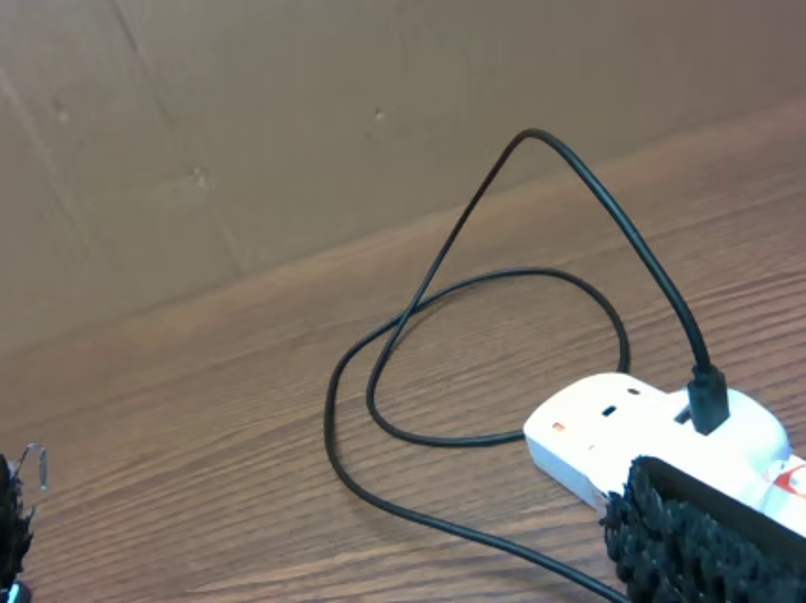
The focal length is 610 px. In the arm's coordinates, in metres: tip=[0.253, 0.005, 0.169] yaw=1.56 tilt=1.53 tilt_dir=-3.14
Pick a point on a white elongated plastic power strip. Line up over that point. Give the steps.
White elongated plastic power strip: pixel (611, 421)
Spot straight below the gripper: below the picture
Error right in the picture ~ 0.082 m
Error up in the picture ~ 0.156 m
Picture right, in the arm's axes = (cos(yaw), sin(yaw)) = (cos(1.56), sin(1.56)) = (0.011, 1.000)
Picture up, in the arm's axes = (-sin(yaw), cos(yaw)) = (-1.000, 0.011)
Move = error right * picture right + error up * picture up = 0.082 * (0.011, 1.000) + 0.156 * (-1.000, 0.011) = (-0.155, 0.084) m
New position = tip + move = (0.253, 0.005) + (-0.155, 0.084) = (0.098, 0.089) m
Length of the move = sqrt((-0.155)**2 + 0.084**2) = 0.176 m
Lined up to begin with (within 0.02 m)? 0.176 >= 0.02, so no
